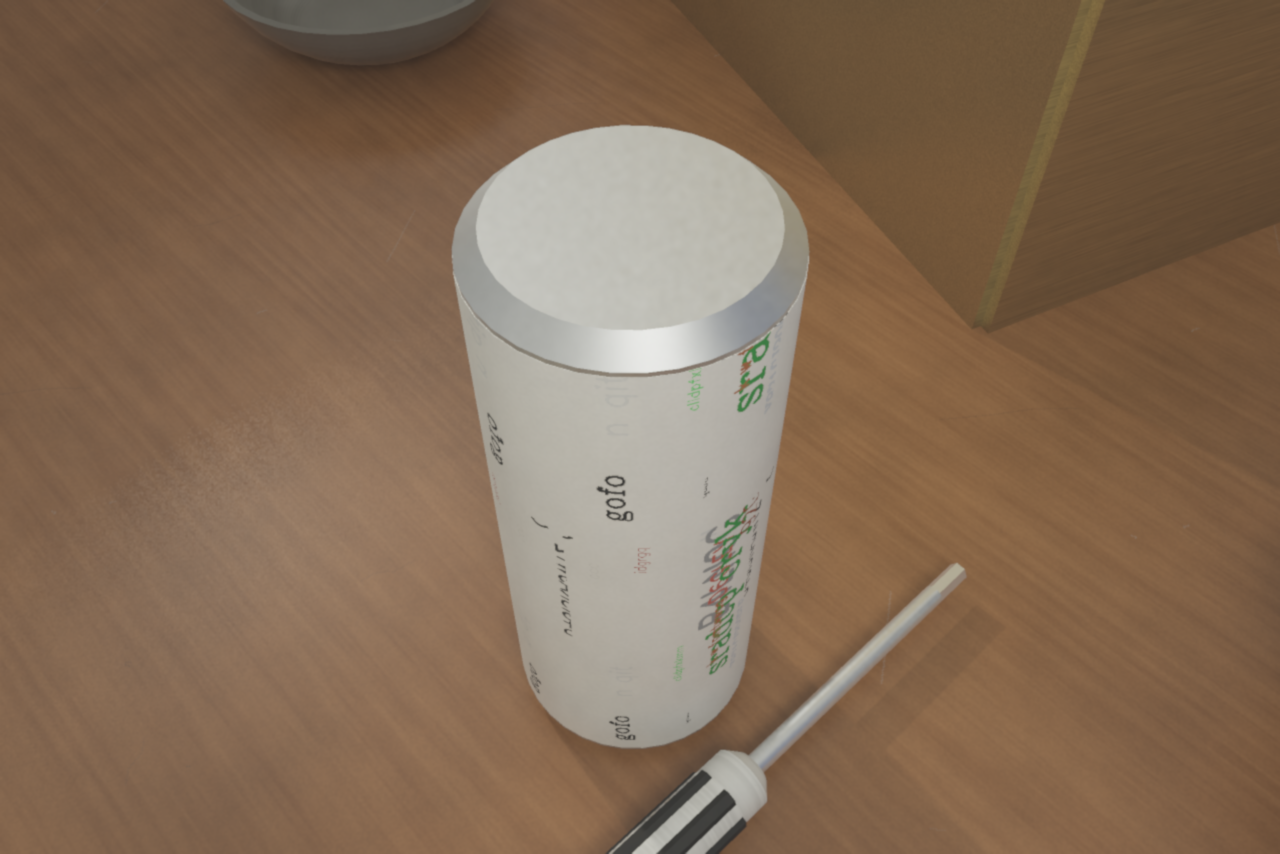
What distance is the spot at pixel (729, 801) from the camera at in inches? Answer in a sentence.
The z-distance from the camera to the spot at pixel (729, 801) is 9.0 inches.

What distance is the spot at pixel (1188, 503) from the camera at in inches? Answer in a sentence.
The z-distance from the camera to the spot at pixel (1188, 503) is 11.5 inches.

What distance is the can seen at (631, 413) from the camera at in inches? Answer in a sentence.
The z-distance from the camera to the can seen at (631, 413) is 6.1 inches.

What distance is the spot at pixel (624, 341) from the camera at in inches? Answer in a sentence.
The z-distance from the camera to the spot at pixel (624, 341) is 5.8 inches.

